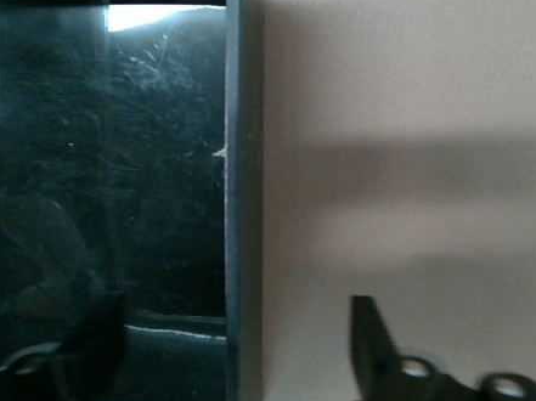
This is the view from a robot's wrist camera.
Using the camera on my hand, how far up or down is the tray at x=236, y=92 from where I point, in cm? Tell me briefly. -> Just 7.7 centimeters up.
